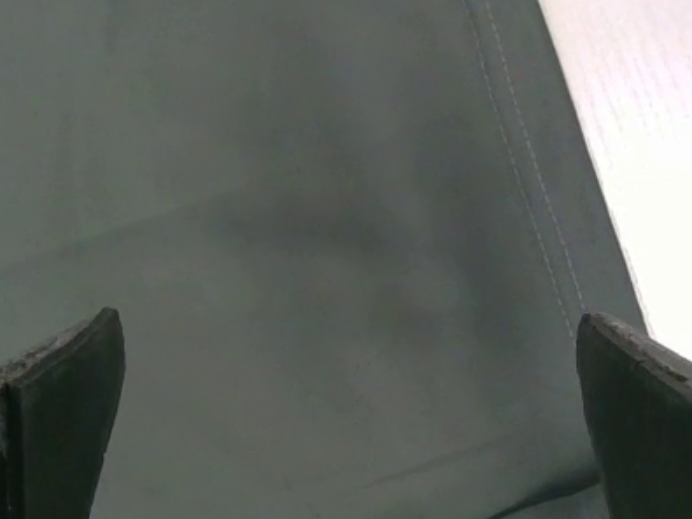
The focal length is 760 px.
(1) Tell me the distance between the camera and point (486,135). (Unit: cm) Leave out the unit.
Solution: 22.8
(2) how far away is point (444,477) from the camera in this shot
(Unit: cm) Leave out the unit.
Solution: 23.9
(3) What distance is there between point (414,181) and point (533,18) (cm)? Leave out the unit.
Solution: 6.0
(4) Tell me the distance between the camera and point (414,181). (Unit: cm) Leave out the unit.
Solution: 23.3
(5) is point (23,511) more distant from the lens than point (93,86)
Solution: No.
(6) Give me the range from the camera to point (533,18). (Unit: cm) Leave out the unit.
Solution: 22.2
(7) At what distance from the camera does point (100,58) appear (cm)? Leave out the unit.
Solution: 24.9
